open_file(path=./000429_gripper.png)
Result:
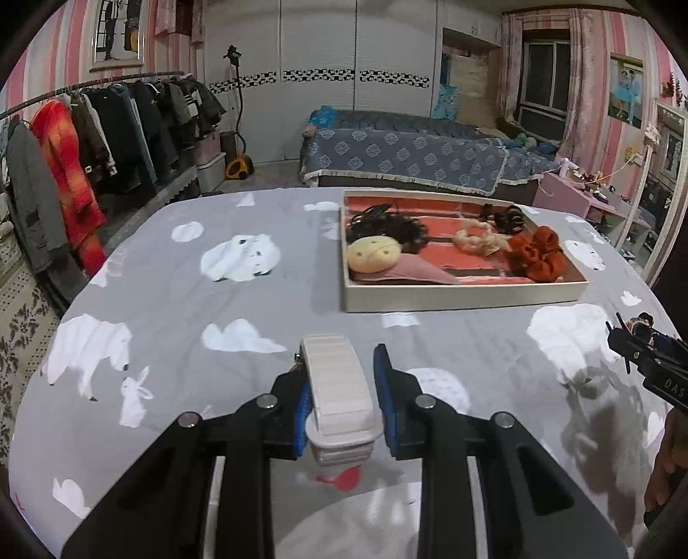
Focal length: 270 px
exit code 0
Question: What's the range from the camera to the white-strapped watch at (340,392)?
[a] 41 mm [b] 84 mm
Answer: b

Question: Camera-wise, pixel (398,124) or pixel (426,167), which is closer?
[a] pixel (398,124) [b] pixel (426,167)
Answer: b

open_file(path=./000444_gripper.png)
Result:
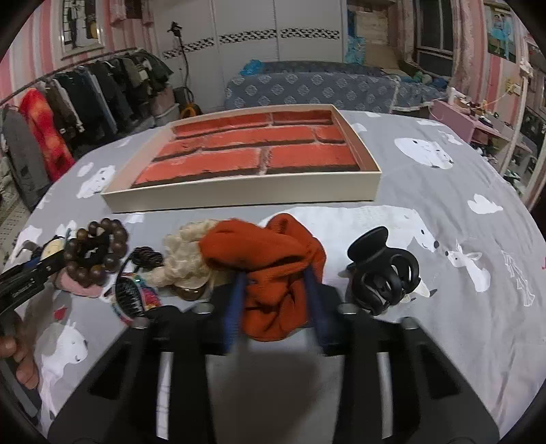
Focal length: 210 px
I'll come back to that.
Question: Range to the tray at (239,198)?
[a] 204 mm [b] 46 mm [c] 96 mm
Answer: a

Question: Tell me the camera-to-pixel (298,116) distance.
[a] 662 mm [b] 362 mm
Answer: b

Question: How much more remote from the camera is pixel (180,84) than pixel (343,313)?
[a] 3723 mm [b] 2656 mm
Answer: b

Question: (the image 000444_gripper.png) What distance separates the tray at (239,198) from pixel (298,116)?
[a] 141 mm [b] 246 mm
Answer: b

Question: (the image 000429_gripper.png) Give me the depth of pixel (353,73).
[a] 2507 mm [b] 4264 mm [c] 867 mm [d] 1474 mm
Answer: a

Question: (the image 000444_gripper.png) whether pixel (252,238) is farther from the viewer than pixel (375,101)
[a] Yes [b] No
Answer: b

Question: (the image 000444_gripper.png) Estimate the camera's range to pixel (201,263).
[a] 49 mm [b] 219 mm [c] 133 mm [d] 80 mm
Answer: c

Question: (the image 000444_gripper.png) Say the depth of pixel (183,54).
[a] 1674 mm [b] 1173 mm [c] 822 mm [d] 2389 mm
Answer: d

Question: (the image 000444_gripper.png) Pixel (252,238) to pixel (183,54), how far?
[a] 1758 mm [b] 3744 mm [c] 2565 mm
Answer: b

